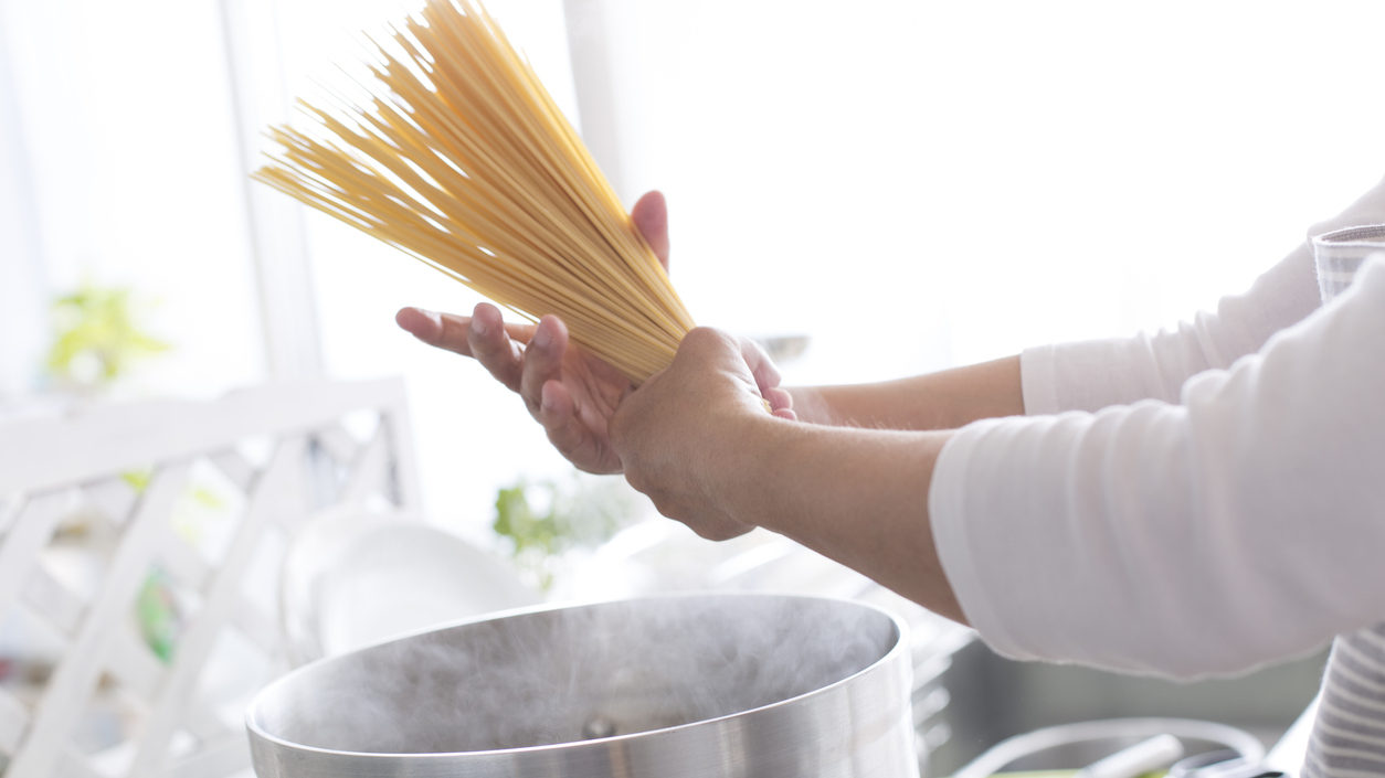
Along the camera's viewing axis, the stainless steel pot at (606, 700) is 72.3 centimetres out.
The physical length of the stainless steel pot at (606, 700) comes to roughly 27.4 centimetres.
